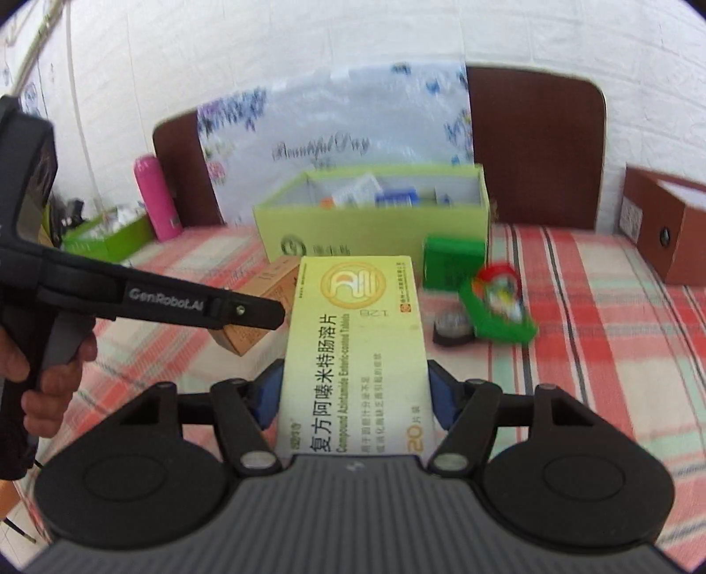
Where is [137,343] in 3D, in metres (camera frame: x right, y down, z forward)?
(-0.271, 0.072, 0.342)

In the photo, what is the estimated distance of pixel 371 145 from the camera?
468 mm

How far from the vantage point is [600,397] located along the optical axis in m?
0.201

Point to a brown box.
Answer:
[666,230]

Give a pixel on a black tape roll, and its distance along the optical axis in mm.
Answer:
(455, 331), 274 mm

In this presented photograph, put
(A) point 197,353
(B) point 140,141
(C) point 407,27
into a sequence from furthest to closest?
(B) point 140,141 → (C) point 407,27 → (A) point 197,353

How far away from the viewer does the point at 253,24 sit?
1.357ft

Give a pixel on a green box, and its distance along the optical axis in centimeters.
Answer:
(452, 261), 31.8 centimeters

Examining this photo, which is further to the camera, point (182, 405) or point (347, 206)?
point (347, 206)

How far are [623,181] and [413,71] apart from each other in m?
0.373

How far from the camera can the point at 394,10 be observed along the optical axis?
356mm

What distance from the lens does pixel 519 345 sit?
268 mm

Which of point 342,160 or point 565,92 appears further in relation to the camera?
point 342,160

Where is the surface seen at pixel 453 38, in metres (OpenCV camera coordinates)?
(0.144, -0.357, 0.358)

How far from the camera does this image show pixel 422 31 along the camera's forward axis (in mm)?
366

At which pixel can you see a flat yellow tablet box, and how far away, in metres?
(355,349), 0.131 metres

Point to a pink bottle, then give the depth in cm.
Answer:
(157, 203), 59.5 cm

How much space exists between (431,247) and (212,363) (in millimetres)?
248

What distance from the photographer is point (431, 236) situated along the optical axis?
0.335 metres

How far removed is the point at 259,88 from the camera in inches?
18.41

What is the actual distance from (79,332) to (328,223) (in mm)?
290

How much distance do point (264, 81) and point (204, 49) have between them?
163 mm
